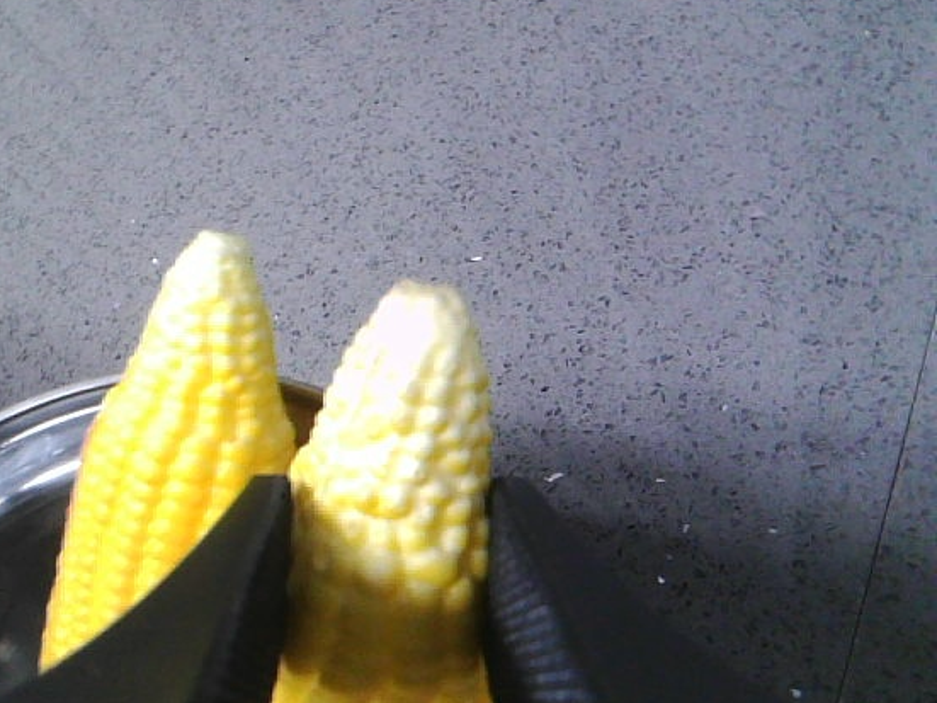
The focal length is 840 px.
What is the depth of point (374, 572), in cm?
10.0
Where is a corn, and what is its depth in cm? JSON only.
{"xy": [383, 683], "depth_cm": 10.1}
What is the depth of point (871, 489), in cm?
26.0
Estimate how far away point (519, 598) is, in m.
0.085
